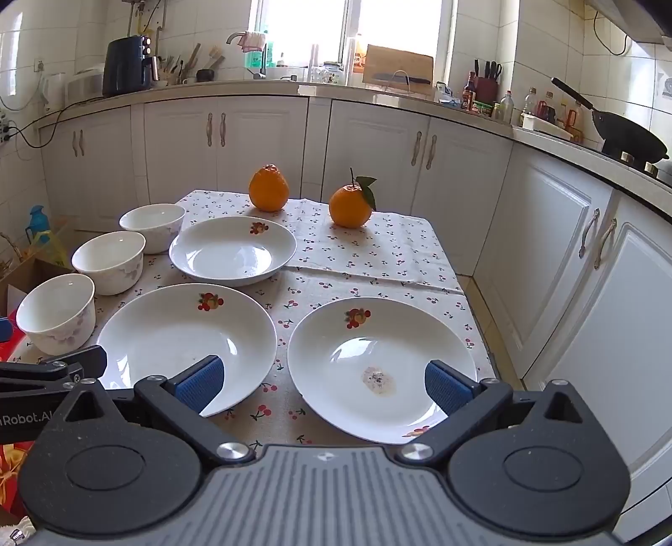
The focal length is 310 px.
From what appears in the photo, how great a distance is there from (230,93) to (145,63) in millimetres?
561

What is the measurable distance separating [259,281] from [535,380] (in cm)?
90.1

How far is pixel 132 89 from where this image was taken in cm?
103.6

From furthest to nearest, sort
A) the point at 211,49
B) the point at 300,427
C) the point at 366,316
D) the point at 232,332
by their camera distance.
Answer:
the point at 211,49
the point at 366,316
the point at 232,332
the point at 300,427

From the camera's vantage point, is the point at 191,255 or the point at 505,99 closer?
the point at 191,255

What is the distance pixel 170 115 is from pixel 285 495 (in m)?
1.456

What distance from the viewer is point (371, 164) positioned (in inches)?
46.07

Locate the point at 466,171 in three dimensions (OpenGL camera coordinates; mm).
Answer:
(580, 479, -1127)

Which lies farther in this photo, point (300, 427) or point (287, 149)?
point (287, 149)

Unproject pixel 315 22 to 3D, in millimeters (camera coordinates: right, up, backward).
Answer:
(-54, 1478, -1273)

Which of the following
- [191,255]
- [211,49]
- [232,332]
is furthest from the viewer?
[211,49]

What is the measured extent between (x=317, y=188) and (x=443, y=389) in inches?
48.36

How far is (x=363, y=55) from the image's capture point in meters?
1.284

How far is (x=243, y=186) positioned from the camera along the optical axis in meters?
1.262

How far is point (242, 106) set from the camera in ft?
3.488

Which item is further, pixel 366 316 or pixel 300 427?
pixel 366 316

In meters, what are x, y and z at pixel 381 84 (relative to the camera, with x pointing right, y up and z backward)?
(0.281, 1.014, -1.301)

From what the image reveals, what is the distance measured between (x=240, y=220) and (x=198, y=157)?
92.7 cm

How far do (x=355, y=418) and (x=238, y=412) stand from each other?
4.02 inches

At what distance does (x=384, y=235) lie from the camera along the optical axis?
0.593 metres

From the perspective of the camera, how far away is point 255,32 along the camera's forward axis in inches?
43.74

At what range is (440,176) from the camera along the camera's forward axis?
1.157 metres

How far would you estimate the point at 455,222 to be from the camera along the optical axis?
1.263m
